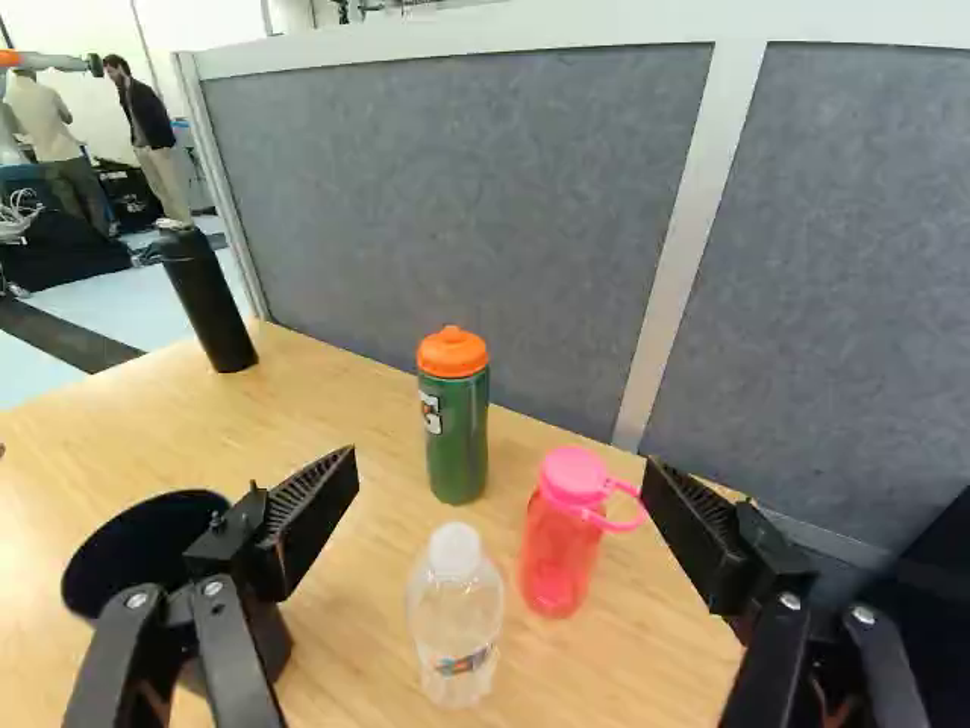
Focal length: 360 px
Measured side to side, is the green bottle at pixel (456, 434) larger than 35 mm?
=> Yes.
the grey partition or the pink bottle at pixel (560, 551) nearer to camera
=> The pink bottle.
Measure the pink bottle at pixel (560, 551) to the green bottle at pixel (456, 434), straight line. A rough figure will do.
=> 151 mm.
